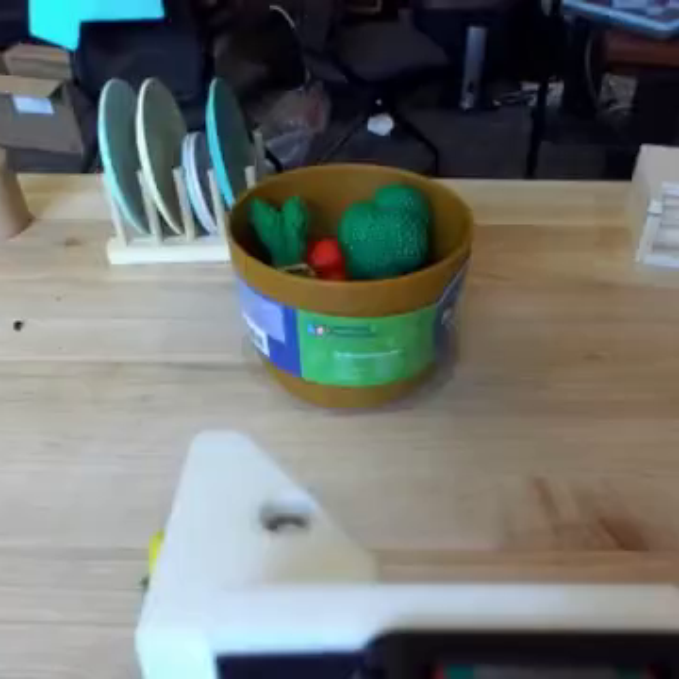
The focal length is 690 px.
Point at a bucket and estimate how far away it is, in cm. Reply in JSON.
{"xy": [351, 336], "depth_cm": 35.8}
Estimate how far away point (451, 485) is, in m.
0.364
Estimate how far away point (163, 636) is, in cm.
12.3
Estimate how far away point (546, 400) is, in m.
0.415
